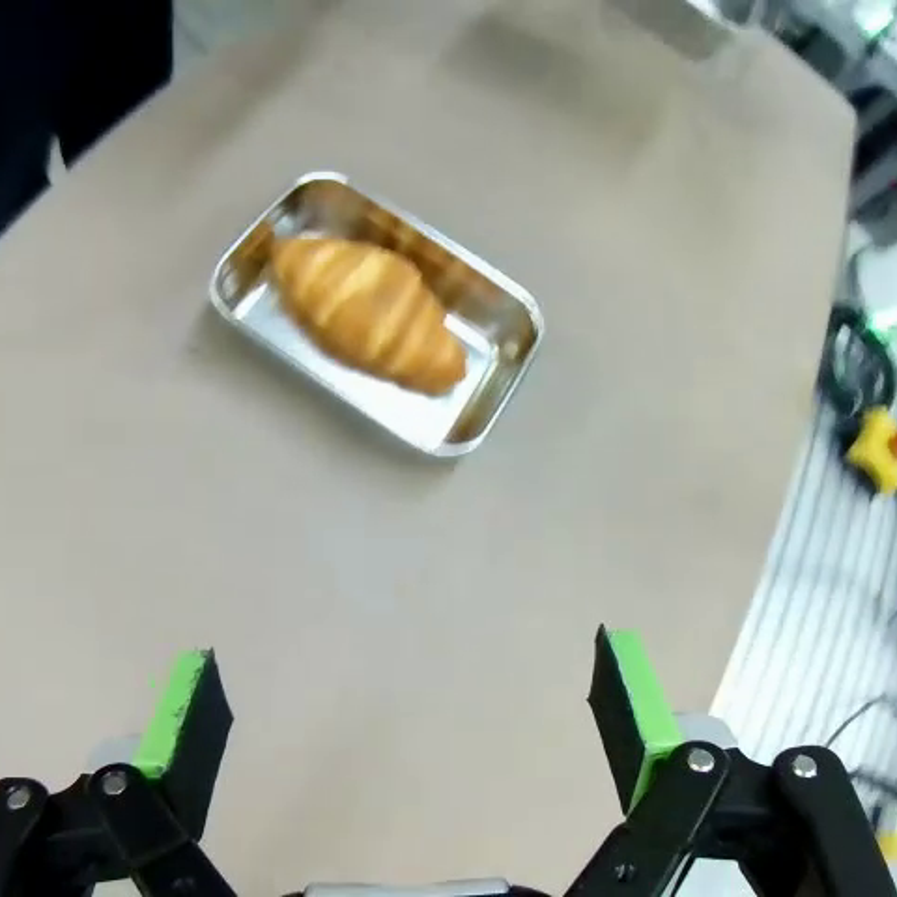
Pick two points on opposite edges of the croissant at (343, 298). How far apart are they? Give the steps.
Real size ≈ 12.9 cm
Opposite edges: (273, 270), (461, 345)
Size in pixels = √((461 - 273)² + (345 - 270)²) = 202 px
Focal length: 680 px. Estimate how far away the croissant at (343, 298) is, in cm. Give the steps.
Distance from the camera = focal length · real size / size in pixels = 680 · 12.9 / 202 = 43.4 cm
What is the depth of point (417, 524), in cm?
41.4
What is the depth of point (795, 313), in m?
0.559
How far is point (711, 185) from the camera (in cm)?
57.7
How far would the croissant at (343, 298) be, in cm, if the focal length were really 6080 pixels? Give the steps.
Distance from the camera = focal length · real size / size in pixels = 6080 · 12.9 / 202 = 388.3 cm
